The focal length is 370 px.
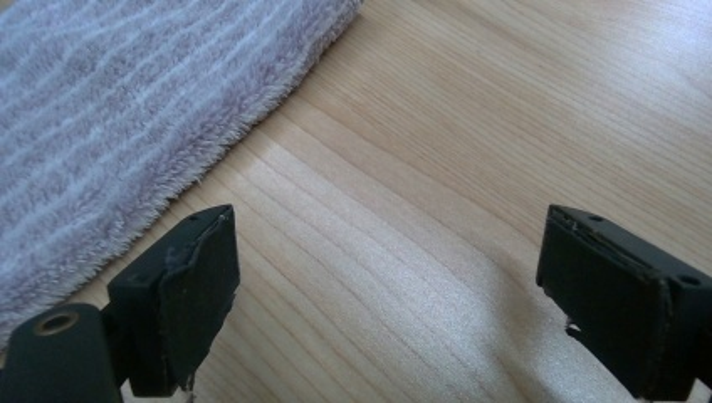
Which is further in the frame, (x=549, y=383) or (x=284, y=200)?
(x=284, y=200)

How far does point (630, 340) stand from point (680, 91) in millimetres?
127

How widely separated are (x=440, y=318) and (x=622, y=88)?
0.384 ft

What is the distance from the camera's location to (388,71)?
153mm

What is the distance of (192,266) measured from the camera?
0.069 m

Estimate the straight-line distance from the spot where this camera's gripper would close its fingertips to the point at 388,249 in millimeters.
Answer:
12

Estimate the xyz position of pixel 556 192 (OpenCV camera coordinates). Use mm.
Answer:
(69, -3, 125)

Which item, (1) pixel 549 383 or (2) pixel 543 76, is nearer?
(1) pixel 549 383

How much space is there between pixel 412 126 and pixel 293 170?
0.158 feet

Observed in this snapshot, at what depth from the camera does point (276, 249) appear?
0.122 meters

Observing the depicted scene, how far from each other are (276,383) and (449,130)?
104 millimetres

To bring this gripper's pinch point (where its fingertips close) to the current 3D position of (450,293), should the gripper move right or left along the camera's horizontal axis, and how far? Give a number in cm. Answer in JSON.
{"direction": "right", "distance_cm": 2.1}

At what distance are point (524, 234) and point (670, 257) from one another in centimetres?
5.5

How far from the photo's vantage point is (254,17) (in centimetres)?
15.2

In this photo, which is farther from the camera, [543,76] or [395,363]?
[543,76]

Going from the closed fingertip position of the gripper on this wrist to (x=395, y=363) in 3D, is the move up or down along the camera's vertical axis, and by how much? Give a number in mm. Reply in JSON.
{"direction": "down", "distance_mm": 40}

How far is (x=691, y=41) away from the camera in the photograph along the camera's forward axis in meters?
0.150

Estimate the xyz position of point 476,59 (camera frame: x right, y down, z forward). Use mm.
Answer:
(51, -60, 153)

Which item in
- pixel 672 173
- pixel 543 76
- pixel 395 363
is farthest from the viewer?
pixel 543 76

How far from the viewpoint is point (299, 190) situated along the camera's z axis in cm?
13.1

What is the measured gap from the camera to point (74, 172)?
127mm

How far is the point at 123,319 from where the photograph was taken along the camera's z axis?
6.0cm

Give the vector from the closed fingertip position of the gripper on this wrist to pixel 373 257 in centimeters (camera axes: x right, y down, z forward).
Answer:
(-0.3, 1.2, 0.6)

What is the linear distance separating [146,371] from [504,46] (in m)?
0.167

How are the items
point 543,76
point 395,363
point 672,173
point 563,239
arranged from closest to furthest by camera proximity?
point 563,239 < point 395,363 < point 672,173 < point 543,76

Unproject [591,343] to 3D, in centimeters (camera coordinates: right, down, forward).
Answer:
(4.8, 2.9, 7.4)

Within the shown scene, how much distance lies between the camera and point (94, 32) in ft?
0.511
